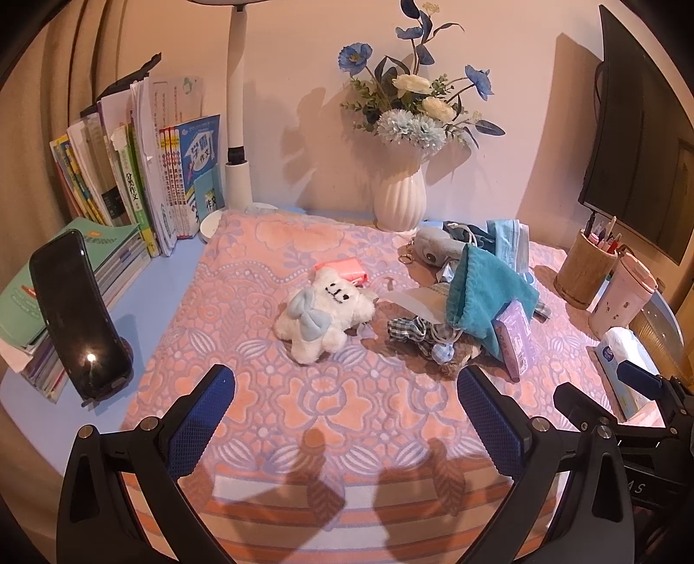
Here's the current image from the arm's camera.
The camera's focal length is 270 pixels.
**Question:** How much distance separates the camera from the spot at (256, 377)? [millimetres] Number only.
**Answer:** 224

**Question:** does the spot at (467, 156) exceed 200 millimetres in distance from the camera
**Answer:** yes

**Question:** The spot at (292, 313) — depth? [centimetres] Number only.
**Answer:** 24.5

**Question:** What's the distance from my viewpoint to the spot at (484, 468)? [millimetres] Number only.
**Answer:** 165

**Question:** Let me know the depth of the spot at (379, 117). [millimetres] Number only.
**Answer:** 383

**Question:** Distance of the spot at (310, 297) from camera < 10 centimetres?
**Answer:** no

